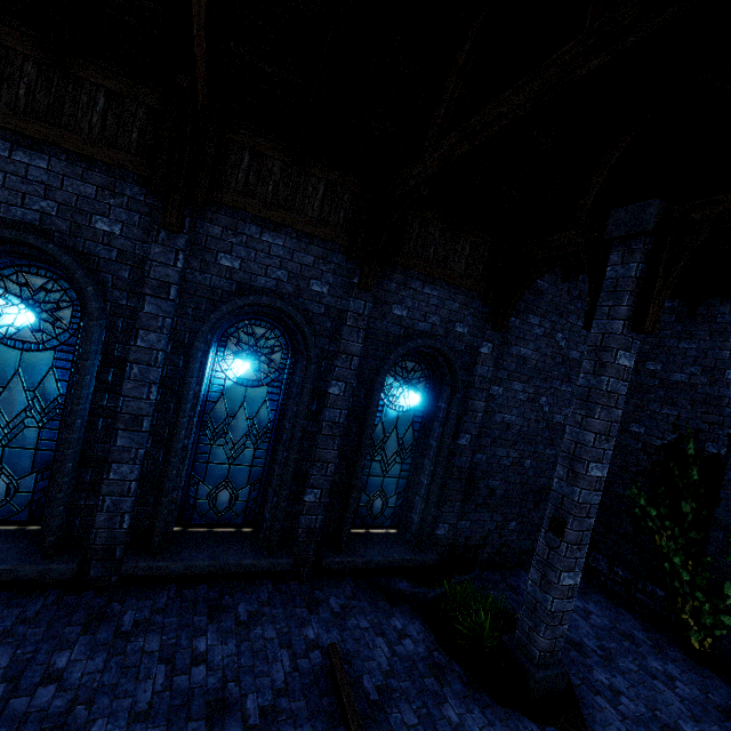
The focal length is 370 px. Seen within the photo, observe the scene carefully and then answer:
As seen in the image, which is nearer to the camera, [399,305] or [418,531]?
[399,305]

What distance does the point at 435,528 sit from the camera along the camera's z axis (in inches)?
302

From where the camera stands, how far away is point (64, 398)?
5266 millimetres

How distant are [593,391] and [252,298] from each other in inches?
199

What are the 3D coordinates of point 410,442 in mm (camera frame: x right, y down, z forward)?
(942, 1609, 7629)

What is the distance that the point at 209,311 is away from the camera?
18.0 feet

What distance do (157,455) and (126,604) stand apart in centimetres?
210

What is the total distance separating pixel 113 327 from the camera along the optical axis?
16.6ft

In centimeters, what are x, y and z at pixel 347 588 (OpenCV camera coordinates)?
(-32, 405, 663)

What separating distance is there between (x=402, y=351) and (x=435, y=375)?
1370 millimetres

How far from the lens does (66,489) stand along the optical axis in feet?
16.1

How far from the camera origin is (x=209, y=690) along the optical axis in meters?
4.27

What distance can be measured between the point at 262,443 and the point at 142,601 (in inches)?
108

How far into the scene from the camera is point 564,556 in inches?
200

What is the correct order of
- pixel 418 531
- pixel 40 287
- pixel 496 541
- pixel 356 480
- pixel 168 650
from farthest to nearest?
pixel 496 541 > pixel 418 531 > pixel 356 480 > pixel 40 287 > pixel 168 650

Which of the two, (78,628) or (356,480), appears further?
(356,480)

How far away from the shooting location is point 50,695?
12.6 ft

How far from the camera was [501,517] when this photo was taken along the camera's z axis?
837 centimetres

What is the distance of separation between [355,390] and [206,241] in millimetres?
3357

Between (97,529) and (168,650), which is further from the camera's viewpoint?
(97,529)

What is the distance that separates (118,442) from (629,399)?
10887 millimetres

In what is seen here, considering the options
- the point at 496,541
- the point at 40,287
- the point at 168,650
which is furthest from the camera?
the point at 496,541

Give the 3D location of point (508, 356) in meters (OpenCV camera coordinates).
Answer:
(3.08, -0.18, 7.86)
